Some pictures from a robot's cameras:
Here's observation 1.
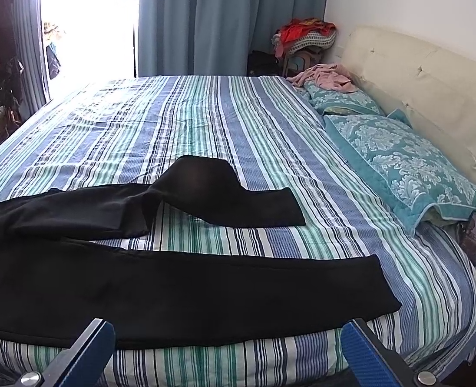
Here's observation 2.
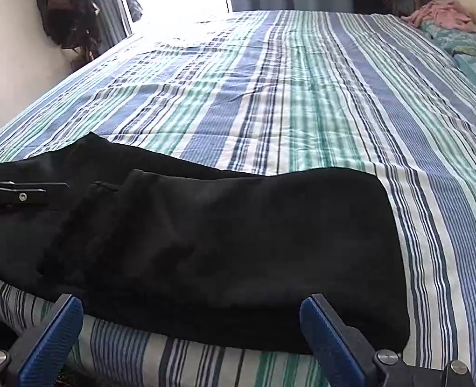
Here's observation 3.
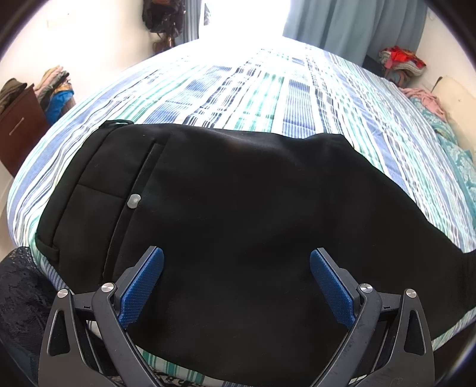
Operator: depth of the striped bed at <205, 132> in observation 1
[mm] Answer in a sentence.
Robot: The distance from the camera to the striped bed at <205, 132> in observation 1 is 927 millimeters.
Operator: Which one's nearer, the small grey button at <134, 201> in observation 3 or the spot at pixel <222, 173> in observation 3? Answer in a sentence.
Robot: Comparing the small grey button at <134, 201> in observation 3 with the spot at pixel <222, 173> in observation 3, the nearer to the camera is the small grey button at <134, 201> in observation 3.
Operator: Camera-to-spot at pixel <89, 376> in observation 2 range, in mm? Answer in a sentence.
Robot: From where the picture was taken, the spot at pixel <89, 376> in observation 2 is about 185 millimeters away.
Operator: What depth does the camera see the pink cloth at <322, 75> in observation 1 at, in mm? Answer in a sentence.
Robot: The z-distance from the camera to the pink cloth at <322, 75> in observation 1 is 1452 millimeters.
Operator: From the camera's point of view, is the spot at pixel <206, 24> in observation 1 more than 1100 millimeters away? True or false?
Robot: true
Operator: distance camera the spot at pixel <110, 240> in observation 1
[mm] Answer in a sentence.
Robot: Looking through the camera, the spot at pixel <110, 240> in observation 1 is about 451 millimeters away.
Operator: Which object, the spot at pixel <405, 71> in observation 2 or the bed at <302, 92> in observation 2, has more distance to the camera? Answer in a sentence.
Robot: Of the spot at pixel <405, 71> in observation 2 and the bed at <302, 92> in observation 2, the one with the larger depth is the spot at pixel <405, 71> in observation 2.
